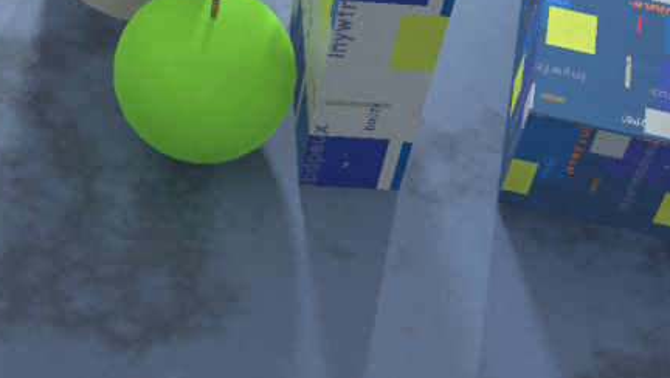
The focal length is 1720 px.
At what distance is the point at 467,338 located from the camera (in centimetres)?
61.2

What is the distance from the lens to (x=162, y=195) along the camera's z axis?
2.069ft

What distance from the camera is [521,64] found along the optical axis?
2.189 feet

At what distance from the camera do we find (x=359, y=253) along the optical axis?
62.8 centimetres

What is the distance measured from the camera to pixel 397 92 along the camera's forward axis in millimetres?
602

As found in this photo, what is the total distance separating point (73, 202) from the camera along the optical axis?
2.044 ft

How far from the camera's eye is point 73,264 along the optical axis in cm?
60.7

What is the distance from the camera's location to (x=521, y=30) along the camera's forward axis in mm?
693
